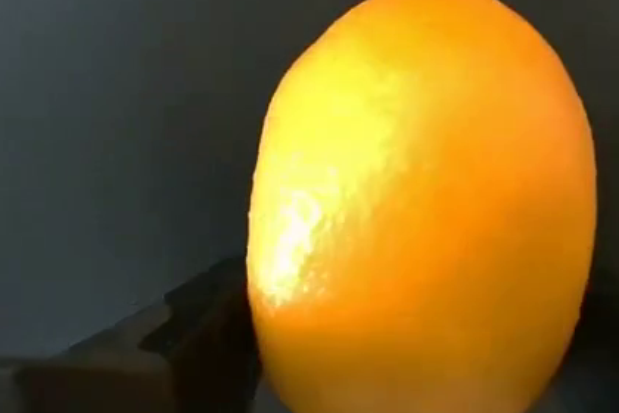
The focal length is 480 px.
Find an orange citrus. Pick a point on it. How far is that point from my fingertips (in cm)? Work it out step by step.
Where the fingertips would meet: at (399, 257), depth ~ 11.0 cm
Orange citrus: at (423, 205), depth ~ 6.4 cm
Forward = object depth - fingertip depth = 6.4 - 11.0 = -4.6 cm
Right of the fingertips ~ -0.1 cm
Down from the fingertips ~ -1.5 cm
Straight-line distance = sqrt(forward**2 + right**2 + down**2) = sqrt((-4.6)**2 + (-0.1)**2 + (-1.5)**2) = 4.8 cm
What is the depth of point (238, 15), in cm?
10.6
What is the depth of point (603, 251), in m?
0.112
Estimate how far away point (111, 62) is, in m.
0.108
